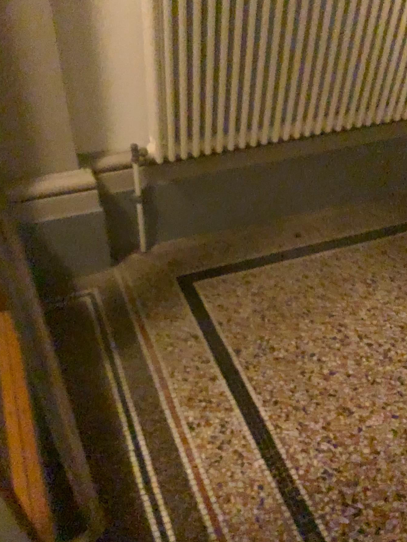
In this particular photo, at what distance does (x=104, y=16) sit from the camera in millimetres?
1487

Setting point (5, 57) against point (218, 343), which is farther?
point (218, 343)

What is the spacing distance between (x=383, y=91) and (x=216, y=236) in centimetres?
88

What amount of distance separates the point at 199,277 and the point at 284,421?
674 mm

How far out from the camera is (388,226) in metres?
2.22

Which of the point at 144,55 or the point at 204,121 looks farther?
the point at 204,121

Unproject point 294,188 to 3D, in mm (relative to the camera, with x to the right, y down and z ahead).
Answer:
(399, -366, 2167)

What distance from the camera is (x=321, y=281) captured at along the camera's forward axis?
194 cm

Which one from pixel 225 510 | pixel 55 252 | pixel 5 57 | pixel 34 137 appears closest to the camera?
pixel 225 510

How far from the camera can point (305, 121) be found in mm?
1874

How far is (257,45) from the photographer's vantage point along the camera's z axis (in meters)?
1.61

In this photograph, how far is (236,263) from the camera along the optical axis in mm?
1999

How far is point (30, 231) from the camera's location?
5.62 feet

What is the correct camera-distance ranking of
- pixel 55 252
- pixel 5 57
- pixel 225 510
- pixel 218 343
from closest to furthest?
pixel 225 510 < pixel 5 57 < pixel 218 343 < pixel 55 252

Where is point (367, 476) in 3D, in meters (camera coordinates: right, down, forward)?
(0.45, 0.56, 1.36)

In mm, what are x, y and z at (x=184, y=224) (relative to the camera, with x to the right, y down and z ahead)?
(-81, -194, 2058)

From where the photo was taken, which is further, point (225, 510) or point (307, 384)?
point (307, 384)

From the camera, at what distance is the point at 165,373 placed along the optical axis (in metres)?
1.59

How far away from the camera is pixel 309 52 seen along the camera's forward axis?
169 cm

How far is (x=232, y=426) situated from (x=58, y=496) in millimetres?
567

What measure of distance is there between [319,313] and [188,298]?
48 centimetres

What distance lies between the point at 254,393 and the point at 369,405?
0.35m

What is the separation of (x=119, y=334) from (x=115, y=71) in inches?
34.9
